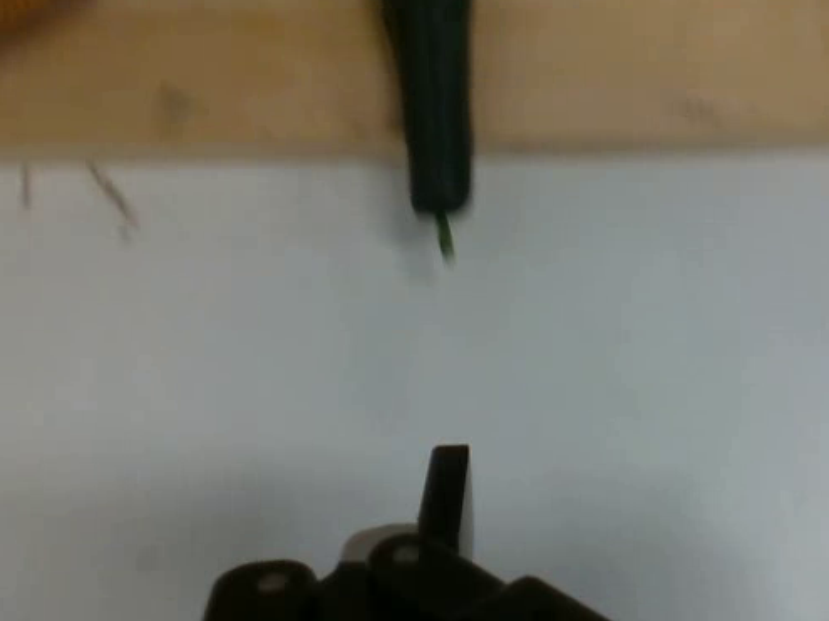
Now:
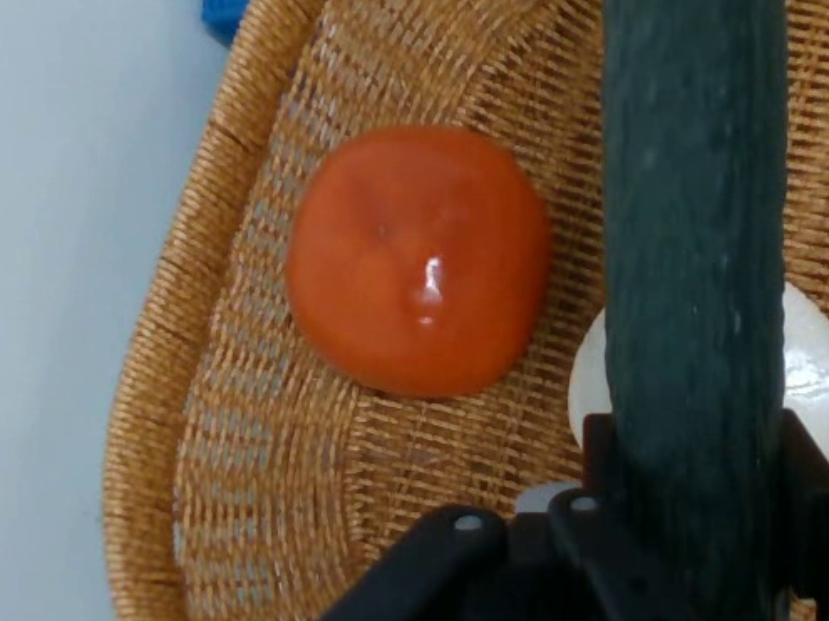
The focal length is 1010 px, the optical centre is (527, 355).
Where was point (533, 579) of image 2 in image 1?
moved
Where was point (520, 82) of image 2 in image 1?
out of view
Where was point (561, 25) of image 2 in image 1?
out of view
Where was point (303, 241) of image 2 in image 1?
out of view
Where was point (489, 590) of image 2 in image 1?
moved
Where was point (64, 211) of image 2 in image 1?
out of view
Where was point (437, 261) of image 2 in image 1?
out of view
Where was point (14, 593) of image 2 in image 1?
out of view
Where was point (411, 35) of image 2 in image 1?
out of view
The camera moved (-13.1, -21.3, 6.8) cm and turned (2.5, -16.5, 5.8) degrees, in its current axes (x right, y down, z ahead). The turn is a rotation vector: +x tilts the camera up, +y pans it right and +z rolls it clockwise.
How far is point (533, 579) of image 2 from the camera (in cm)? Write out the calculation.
Same point in image 1: it moved, so can't triangulate
Estimated depth ~ 14.4 cm
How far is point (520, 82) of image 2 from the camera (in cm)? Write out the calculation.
Same point in image 1: out of view, so can't triangulate
Estimated depth ~ 35.9 cm
